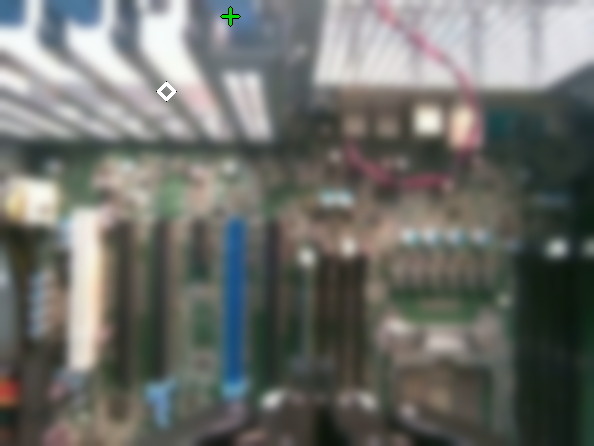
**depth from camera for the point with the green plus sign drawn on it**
95 mm.

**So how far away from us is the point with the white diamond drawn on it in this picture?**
133 mm.

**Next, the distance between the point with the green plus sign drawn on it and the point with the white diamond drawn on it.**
49 mm.

